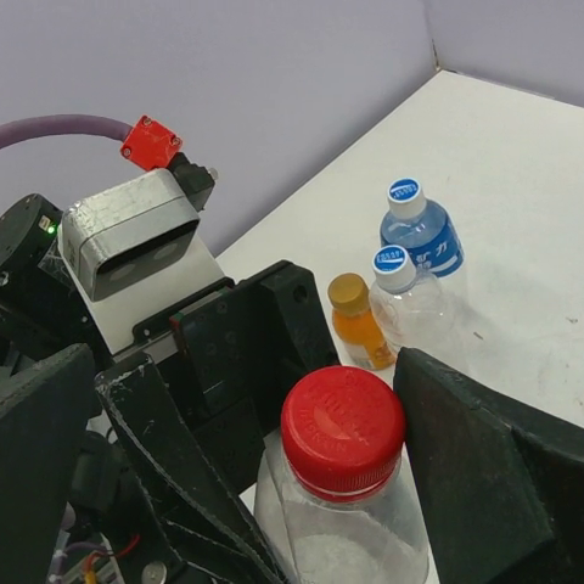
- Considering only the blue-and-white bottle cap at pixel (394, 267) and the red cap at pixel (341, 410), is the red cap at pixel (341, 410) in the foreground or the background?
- the foreground
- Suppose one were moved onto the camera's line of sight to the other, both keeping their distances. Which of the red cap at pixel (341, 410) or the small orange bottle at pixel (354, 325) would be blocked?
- the small orange bottle
